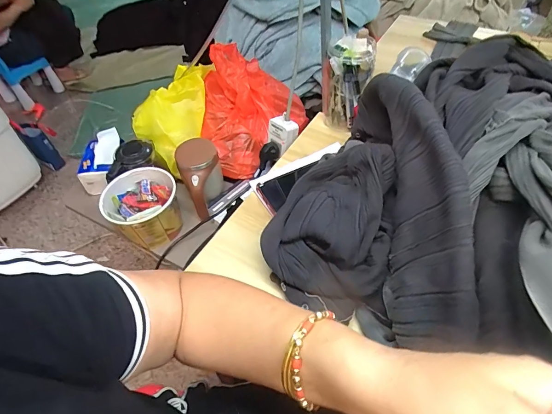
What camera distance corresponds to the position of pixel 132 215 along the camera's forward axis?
2.233 feet

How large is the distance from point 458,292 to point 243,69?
2.136 ft

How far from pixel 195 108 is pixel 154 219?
0.298m

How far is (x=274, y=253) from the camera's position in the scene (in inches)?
16.94

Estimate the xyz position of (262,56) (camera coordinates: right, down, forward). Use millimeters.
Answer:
(-38, -414, 943)

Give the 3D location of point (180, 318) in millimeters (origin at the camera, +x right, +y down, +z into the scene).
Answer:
(-79, 92, 282)

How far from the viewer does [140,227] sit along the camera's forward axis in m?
0.654

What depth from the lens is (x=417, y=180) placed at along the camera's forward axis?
369mm

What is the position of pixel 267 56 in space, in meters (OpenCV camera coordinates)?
(-0.022, -0.415, 0.948)

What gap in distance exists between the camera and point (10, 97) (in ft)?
6.485

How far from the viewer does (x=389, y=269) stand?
1.286 feet

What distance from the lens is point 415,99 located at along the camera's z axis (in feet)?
1.322

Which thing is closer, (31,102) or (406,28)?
(406,28)

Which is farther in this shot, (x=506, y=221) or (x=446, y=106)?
(x=446, y=106)

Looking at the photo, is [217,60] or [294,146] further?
[217,60]

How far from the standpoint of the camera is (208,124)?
0.810 metres

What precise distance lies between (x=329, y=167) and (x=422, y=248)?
0.162m

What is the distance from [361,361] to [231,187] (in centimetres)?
64.2

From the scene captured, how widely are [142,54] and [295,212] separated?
215.8 centimetres

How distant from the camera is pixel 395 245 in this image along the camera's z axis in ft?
1.256

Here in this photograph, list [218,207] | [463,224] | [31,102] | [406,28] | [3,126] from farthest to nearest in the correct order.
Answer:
[31,102], [3,126], [406,28], [218,207], [463,224]

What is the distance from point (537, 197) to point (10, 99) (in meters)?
2.508

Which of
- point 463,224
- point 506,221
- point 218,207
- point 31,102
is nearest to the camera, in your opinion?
point 463,224
